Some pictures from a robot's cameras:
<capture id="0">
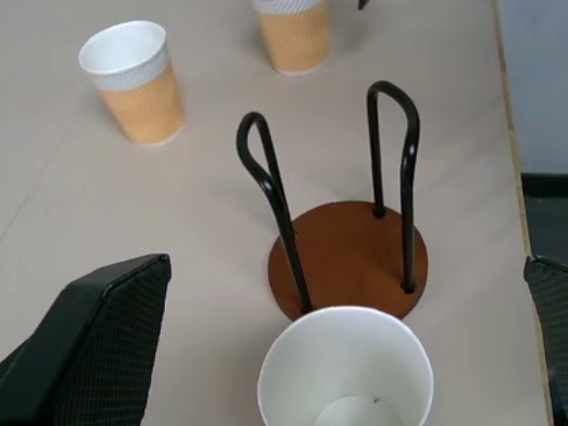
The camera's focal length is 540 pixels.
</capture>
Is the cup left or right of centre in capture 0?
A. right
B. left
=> B.
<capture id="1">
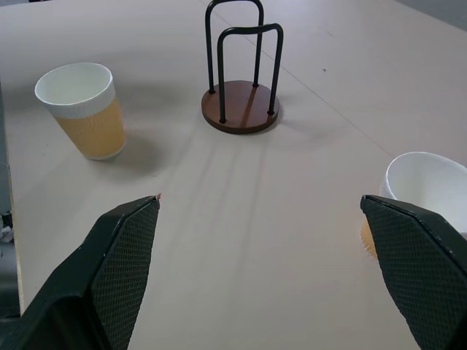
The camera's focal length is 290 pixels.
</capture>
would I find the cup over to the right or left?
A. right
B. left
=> B.
